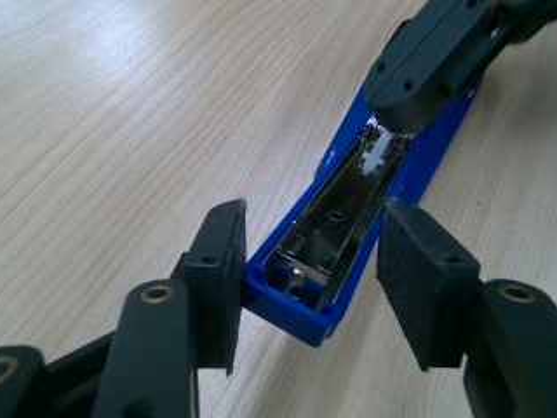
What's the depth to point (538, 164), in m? 0.194 m
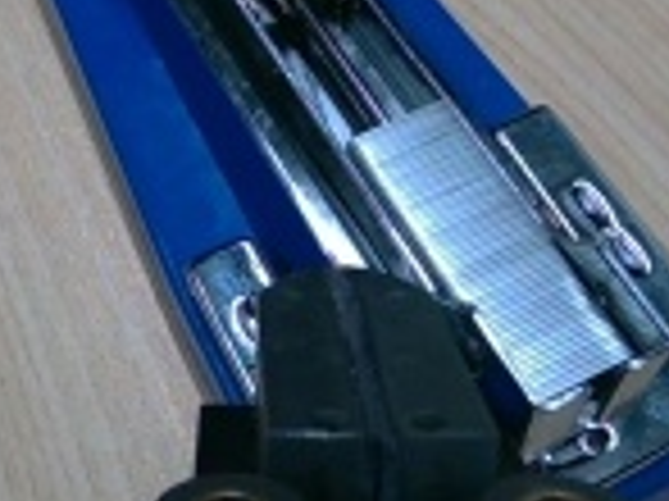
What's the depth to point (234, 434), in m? 0.081 m
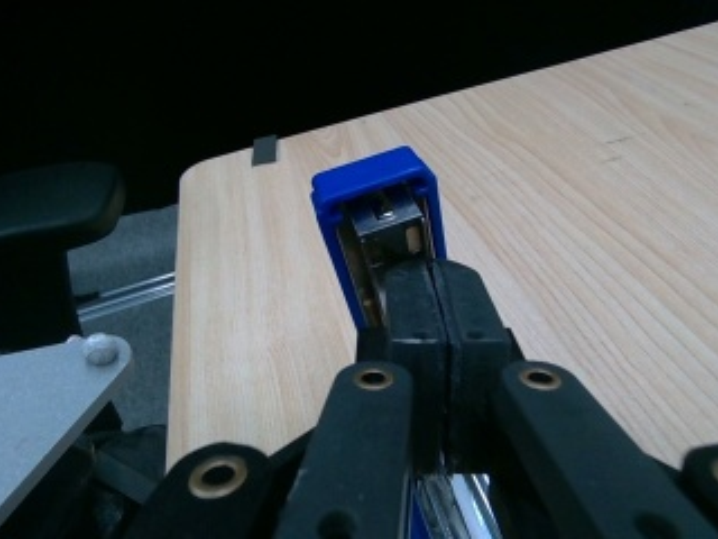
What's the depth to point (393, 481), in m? 0.053 m
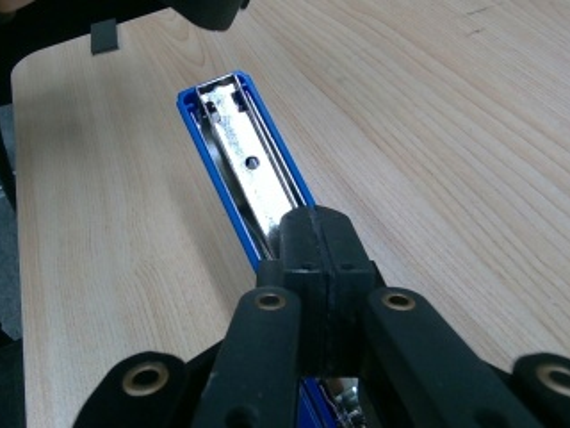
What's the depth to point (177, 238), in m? 0.180 m
